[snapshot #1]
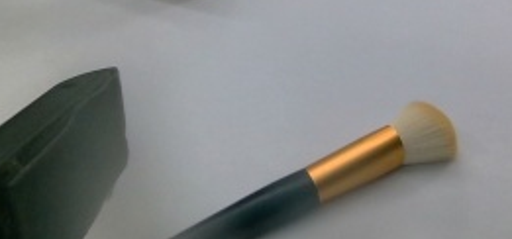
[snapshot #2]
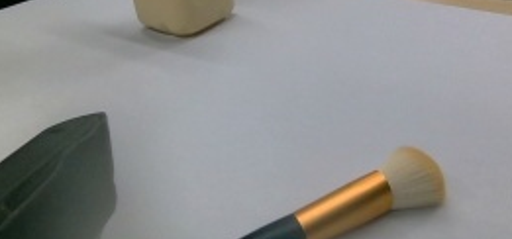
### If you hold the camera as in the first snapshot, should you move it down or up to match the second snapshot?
up

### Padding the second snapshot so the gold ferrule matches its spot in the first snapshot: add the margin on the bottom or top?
bottom

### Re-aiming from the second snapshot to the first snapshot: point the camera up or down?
down

